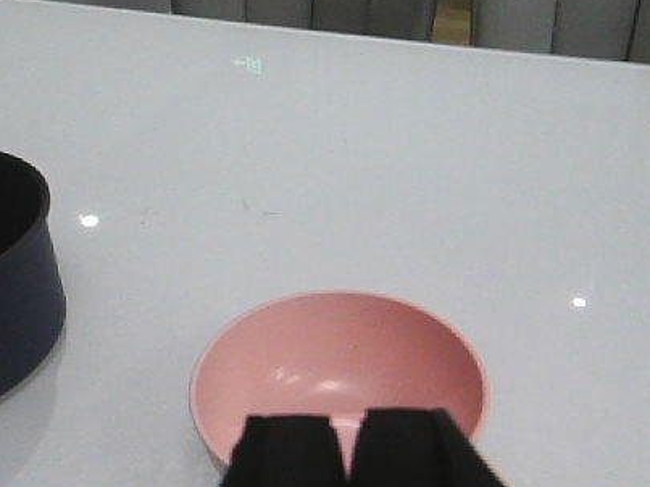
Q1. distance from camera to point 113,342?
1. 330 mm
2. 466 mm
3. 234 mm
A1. 2.

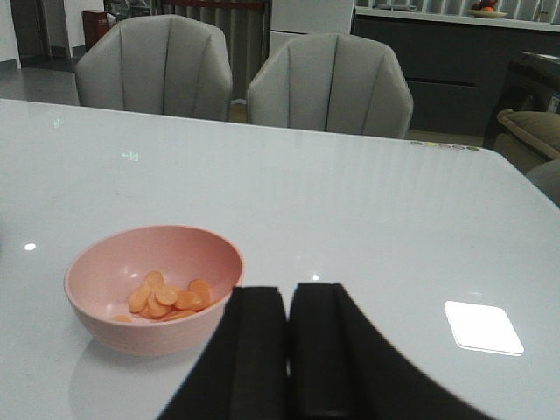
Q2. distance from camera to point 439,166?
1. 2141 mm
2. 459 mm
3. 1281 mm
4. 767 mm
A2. 4.

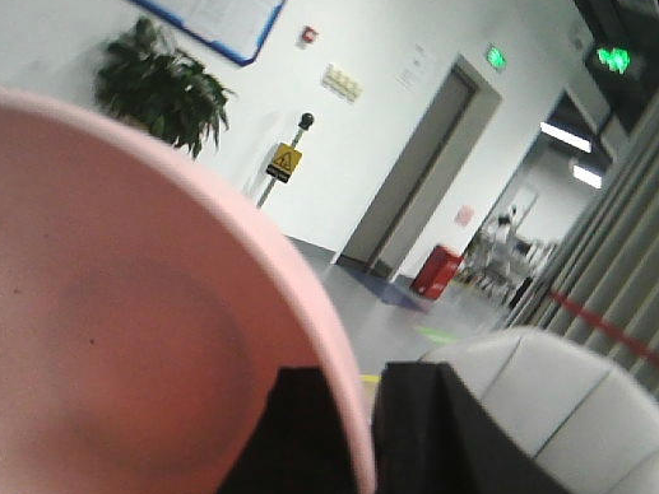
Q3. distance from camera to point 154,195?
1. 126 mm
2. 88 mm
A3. 1.

